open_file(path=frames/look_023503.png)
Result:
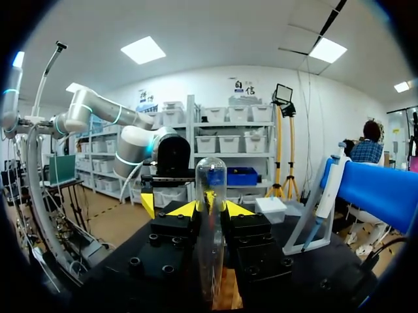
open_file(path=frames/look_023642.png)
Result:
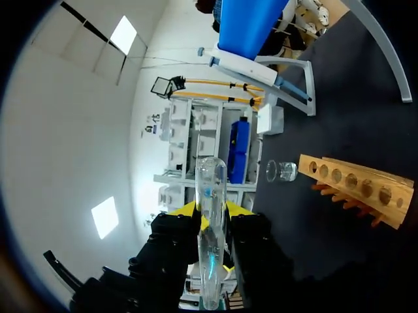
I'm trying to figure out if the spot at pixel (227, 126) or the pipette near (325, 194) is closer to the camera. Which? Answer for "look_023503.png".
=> pipette near (325, 194)
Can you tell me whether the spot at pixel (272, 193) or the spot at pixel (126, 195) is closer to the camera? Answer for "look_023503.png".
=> spot at pixel (272, 193)
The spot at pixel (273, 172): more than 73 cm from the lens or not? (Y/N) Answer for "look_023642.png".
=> N
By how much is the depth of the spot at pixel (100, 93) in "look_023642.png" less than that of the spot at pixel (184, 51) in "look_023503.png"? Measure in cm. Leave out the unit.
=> 46
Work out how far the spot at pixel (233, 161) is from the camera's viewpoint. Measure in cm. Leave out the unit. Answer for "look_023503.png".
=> 234
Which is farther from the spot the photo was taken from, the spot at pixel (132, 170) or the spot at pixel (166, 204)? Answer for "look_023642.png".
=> spot at pixel (132, 170)
